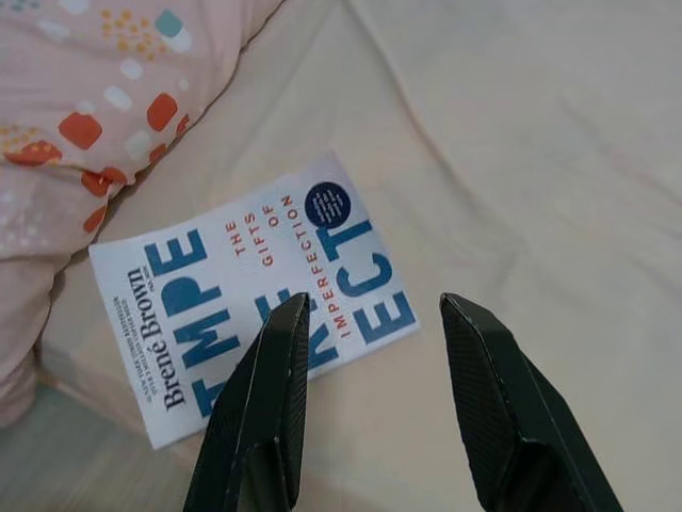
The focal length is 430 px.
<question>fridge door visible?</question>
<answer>no</answer>
